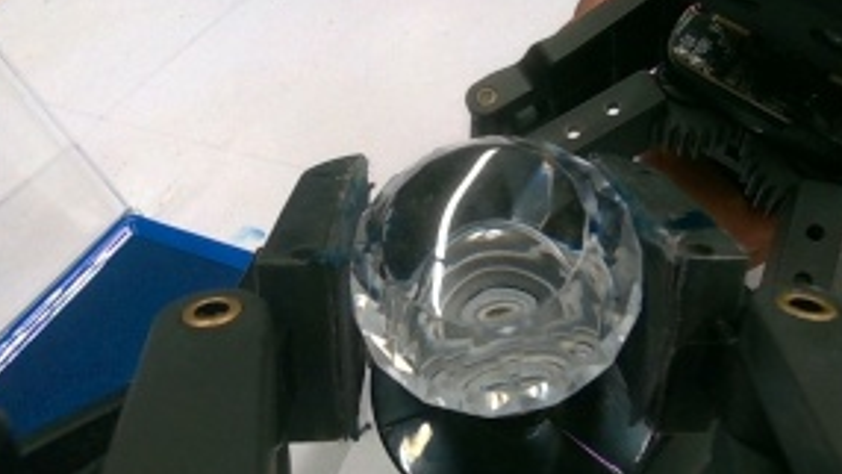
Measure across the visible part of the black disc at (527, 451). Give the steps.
Actual size ~ 3.8 cm
Opposite edges: (390, 451), (640, 451)
Apparent size = 640 - 390 = 250 px
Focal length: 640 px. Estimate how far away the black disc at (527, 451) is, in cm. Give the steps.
Distance from the camera = focal length * actual size / apparent size = 640 * 3.8 / 250 = 9.7 cm
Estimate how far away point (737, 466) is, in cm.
7.7
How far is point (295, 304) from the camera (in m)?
0.081
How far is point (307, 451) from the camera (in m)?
0.213
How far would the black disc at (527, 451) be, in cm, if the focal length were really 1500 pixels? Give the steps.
Distance from the camera = focal length * actual size / apparent size = 1500 * 3.8 / 250 = 22.8 cm
